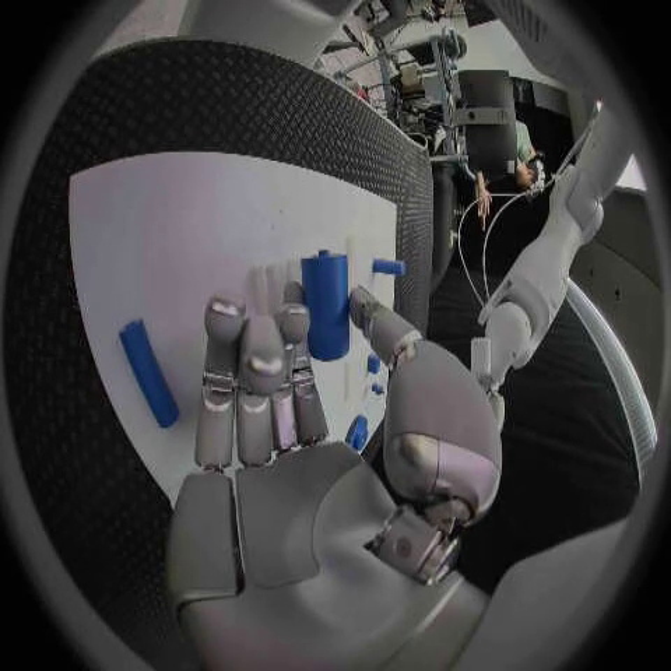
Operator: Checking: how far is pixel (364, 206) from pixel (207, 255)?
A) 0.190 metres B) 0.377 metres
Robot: A) 0.190 metres
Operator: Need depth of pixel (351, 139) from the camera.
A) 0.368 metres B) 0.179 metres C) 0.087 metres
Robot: B) 0.179 metres
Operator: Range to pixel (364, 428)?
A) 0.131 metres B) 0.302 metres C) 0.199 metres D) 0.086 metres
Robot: B) 0.302 metres
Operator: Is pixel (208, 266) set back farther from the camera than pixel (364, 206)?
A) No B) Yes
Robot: A) No
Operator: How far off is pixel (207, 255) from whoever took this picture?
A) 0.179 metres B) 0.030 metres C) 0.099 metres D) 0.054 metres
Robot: C) 0.099 metres
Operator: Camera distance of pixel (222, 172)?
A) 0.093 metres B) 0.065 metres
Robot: A) 0.093 metres
